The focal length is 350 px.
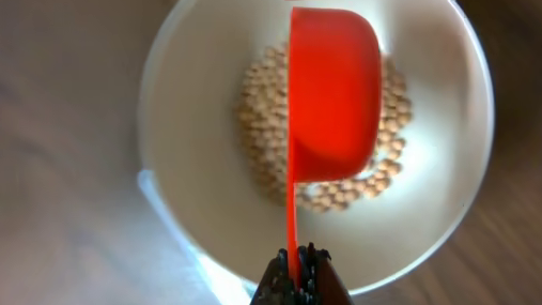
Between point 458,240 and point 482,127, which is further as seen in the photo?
point 458,240

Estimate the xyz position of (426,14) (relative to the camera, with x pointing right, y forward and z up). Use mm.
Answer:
(67, 147, 60)

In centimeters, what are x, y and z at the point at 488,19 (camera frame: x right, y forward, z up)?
(14.3, 22.0, 8.7)

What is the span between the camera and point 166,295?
1.027ft

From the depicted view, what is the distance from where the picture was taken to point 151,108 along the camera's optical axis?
18.9 cm

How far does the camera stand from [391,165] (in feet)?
0.663

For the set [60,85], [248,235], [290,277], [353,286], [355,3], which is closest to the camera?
[290,277]

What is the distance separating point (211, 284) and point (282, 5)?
21.4 centimetres

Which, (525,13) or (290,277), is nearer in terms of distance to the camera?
(290,277)

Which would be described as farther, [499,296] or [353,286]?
[499,296]

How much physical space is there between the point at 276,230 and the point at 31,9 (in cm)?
33.6

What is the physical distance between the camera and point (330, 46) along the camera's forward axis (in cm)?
9.9

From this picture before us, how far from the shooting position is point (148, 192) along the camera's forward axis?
29.8 centimetres

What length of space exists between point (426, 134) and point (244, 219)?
0.383ft

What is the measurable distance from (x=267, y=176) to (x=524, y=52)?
184mm

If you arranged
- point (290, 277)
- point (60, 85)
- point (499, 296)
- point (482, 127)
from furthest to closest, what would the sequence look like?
point (60, 85), point (499, 296), point (482, 127), point (290, 277)

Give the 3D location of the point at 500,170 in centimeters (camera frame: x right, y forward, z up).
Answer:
(15.3, 22.1, -1.2)

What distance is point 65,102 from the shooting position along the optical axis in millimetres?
344

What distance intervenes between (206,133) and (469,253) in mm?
194

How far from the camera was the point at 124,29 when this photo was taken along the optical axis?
31.8 centimetres

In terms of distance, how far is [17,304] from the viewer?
378mm

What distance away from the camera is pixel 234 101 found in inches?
9.13

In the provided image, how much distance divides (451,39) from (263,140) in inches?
4.89
